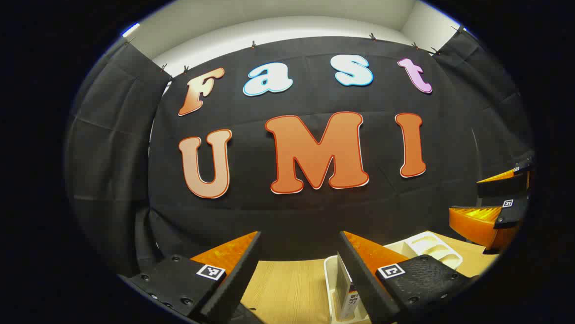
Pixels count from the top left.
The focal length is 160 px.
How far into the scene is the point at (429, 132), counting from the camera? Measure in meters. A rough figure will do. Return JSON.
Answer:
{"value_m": 0.49}
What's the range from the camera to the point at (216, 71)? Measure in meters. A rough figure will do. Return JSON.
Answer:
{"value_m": 0.69}
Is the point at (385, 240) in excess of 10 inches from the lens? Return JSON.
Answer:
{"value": true}
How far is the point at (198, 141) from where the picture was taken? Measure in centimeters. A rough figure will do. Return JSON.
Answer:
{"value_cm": 66}
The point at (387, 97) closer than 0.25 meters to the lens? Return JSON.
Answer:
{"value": false}
